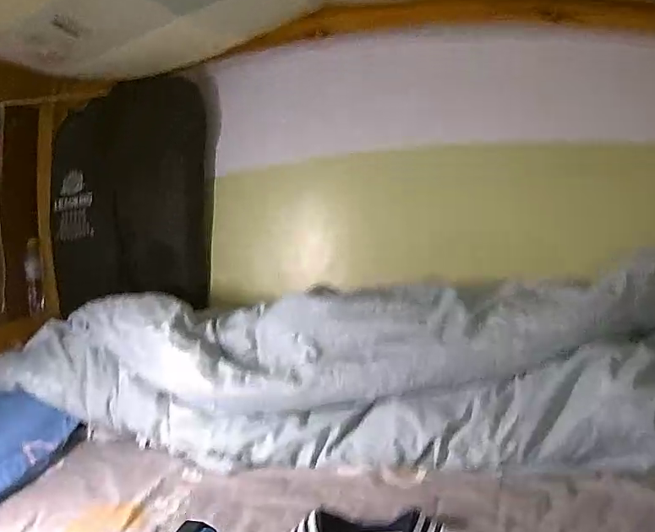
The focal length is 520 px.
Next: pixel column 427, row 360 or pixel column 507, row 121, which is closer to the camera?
It's pixel column 427, row 360.
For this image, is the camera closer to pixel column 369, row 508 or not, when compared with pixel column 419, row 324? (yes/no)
Yes
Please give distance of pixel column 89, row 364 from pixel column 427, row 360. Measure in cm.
Roughly 70.6cm in a straight line.
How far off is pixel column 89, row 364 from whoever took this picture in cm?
Somewhere near 101.1cm.
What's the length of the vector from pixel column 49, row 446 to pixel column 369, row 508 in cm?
Roughly 68.0cm in a straight line.
